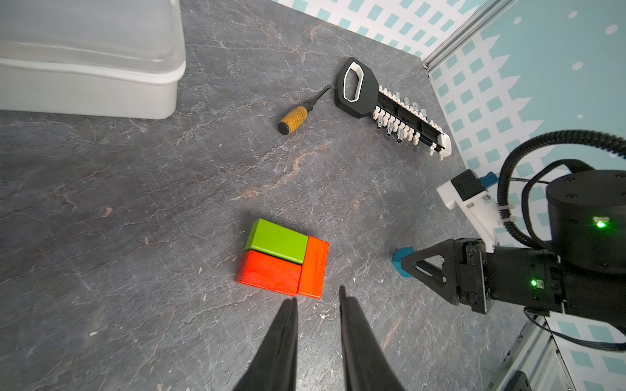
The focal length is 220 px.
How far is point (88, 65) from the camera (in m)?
0.16
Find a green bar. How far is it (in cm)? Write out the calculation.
Position in the image: (275, 240)
Opposite edges: (250, 234), (306, 248)
Size in the image = sqrt((306 - 250)^2 + (248 - 234)^2) = 58 px
Physical size ≈ 6.3 cm
Distance = focal length * physical size / size in the image = 220 * 6.3 / 58 = 23.9 cm
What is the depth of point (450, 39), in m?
0.65
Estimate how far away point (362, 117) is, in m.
0.41
